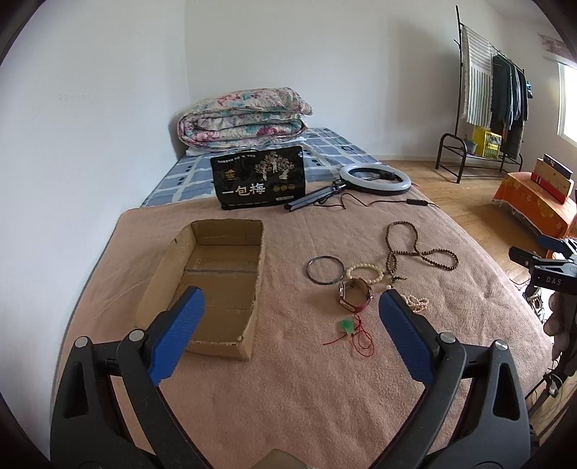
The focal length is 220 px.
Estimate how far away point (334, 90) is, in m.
1.456
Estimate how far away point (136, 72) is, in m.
0.563
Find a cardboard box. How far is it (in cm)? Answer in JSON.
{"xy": [217, 256], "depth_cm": 42.8}
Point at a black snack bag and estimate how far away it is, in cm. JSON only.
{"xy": [251, 178], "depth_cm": 54.9}
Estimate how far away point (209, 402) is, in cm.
20.6
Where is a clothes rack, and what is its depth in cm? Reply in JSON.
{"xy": [455, 149], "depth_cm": 152.7}
